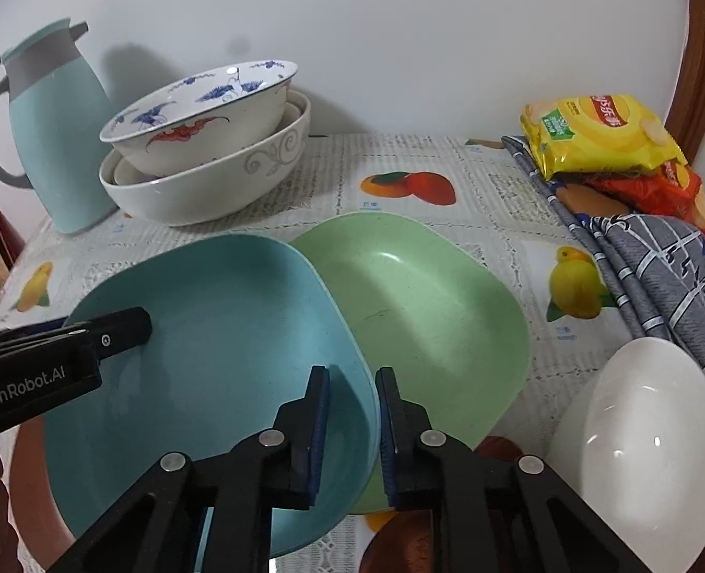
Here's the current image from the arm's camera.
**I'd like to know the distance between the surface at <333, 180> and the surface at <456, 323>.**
0.171 meters

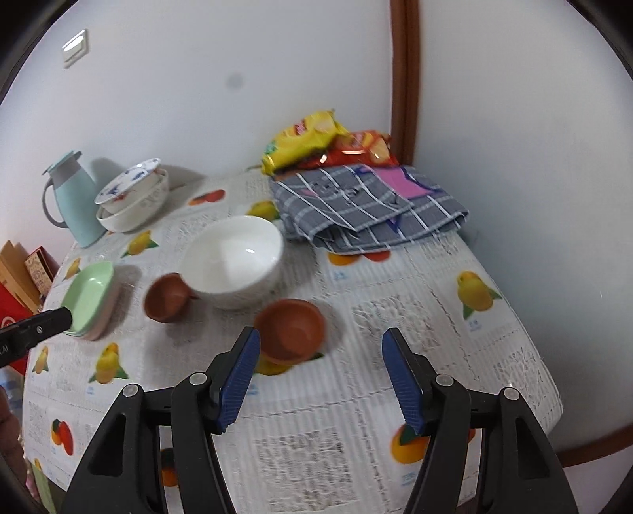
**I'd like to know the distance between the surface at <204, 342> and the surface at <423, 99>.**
0.657 meters

